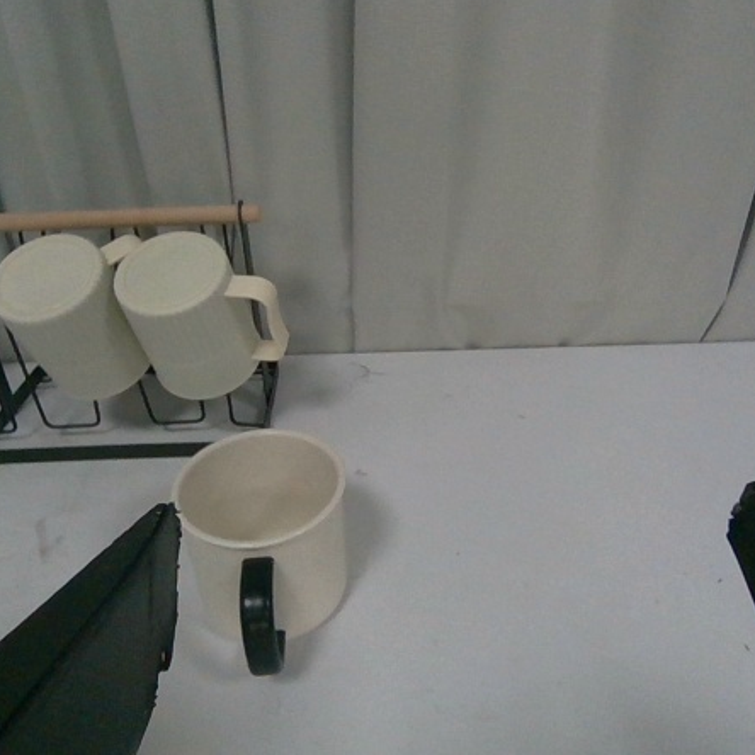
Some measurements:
Can you tell me the distance from the gripper's fingers to the cup at <257, 499>? No need to be exact.
348 mm
